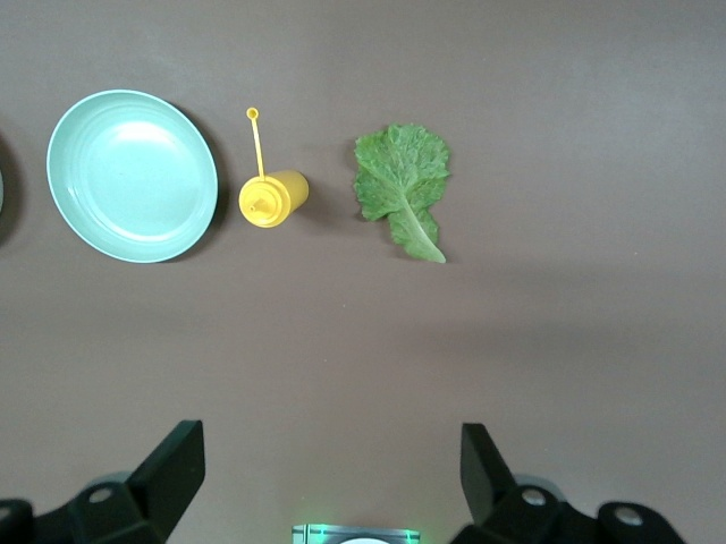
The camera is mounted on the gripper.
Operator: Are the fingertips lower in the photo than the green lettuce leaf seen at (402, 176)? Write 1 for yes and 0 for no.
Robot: 1
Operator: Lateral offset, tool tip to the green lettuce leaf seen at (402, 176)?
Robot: right 0.056 meters
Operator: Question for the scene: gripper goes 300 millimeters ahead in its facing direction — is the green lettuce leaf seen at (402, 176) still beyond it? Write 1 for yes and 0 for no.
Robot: 1
